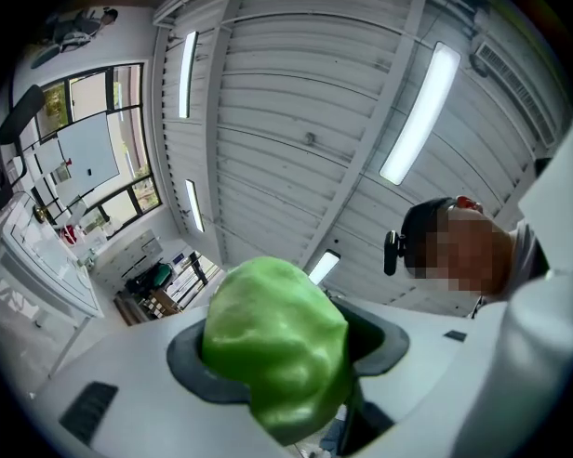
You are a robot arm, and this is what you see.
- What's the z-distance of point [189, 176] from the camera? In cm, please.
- 252.6 centimetres
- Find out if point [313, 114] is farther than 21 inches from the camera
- Yes
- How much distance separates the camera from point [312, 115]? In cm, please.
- 118.2 centimetres
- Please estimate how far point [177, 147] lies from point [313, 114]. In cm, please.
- 273.4 centimetres
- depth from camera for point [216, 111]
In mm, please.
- 1458 millimetres
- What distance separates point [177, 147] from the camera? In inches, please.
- 86.3 inches
